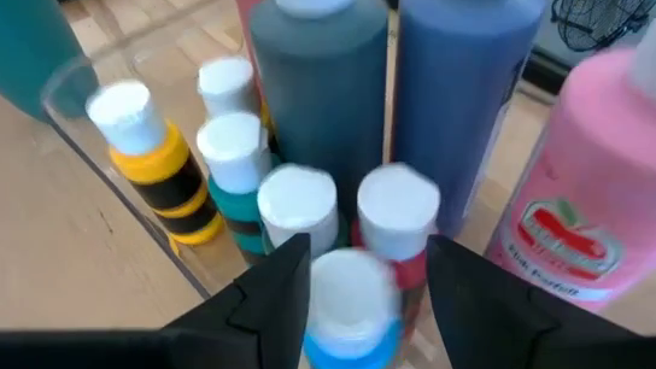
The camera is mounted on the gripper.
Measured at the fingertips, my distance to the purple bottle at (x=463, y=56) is 73 mm.
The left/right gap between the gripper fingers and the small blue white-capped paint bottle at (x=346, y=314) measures 7 mm left.
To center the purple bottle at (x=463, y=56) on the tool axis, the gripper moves 32 mm right and 50 mm up.
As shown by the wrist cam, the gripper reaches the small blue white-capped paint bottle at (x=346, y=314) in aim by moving down.
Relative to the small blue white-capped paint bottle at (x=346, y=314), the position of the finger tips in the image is higher.
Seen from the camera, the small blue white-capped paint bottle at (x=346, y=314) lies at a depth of 116 mm.
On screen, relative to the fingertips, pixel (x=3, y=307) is lower.
